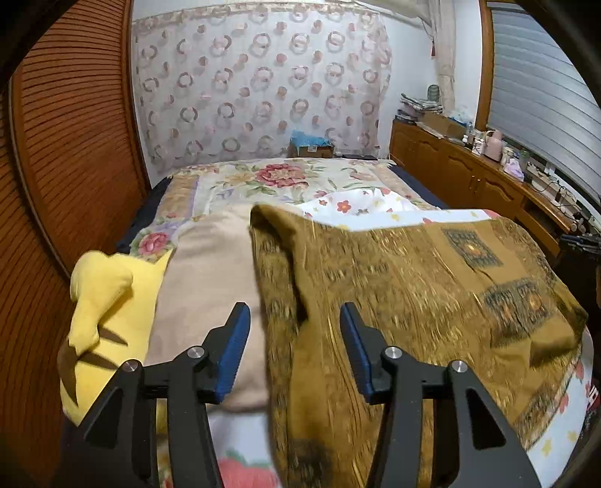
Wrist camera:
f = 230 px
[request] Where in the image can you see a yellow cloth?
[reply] 109,300
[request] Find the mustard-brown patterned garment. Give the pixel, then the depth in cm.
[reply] 406,285, 21.7 centimeters
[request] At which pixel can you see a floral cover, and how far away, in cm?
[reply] 286,176, 109.7 centimeters
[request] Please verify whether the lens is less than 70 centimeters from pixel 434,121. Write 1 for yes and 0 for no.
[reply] 0
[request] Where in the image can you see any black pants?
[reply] This photo doesn't show any black pants.
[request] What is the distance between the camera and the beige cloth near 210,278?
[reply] Around 20.5 centimeters.
